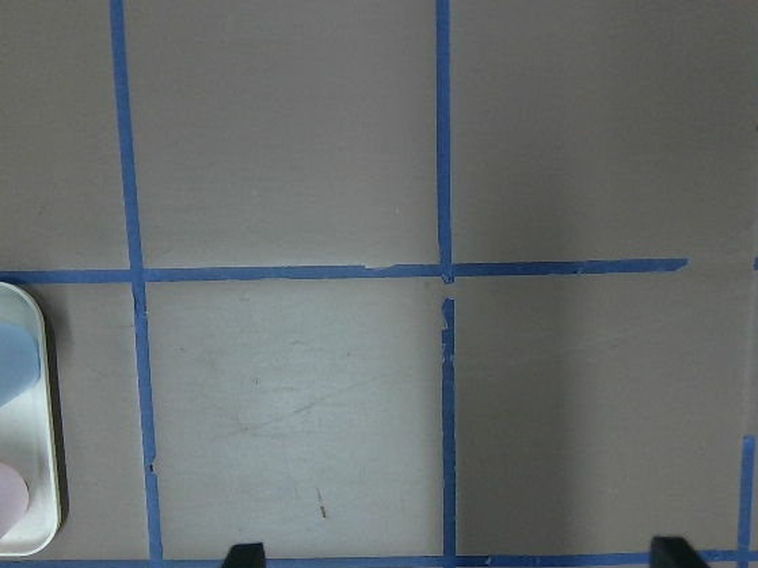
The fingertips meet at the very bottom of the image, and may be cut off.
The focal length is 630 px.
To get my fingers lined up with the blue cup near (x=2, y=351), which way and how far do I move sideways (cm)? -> 29.8 cm left
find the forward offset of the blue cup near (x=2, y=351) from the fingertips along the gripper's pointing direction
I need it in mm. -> 282 mm
